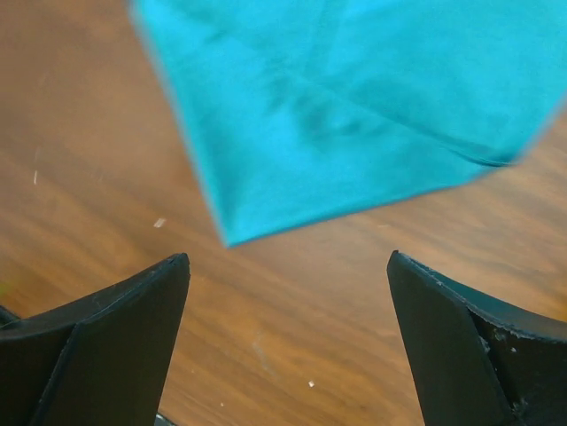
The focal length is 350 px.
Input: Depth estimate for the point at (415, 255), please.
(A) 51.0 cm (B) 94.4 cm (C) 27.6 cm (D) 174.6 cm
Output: (C) 27.6 cm
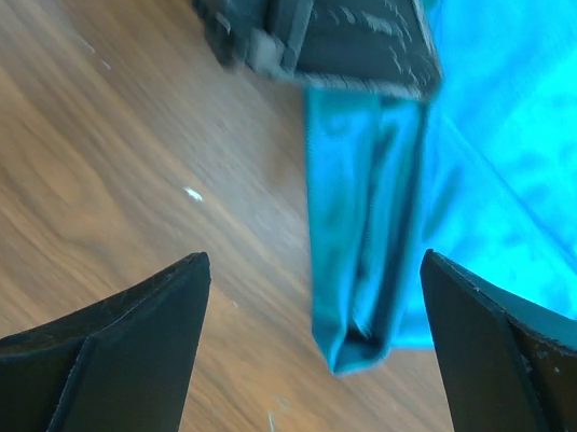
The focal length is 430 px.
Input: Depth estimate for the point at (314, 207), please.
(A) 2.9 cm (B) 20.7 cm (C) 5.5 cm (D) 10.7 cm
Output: (B) 20.7 cm
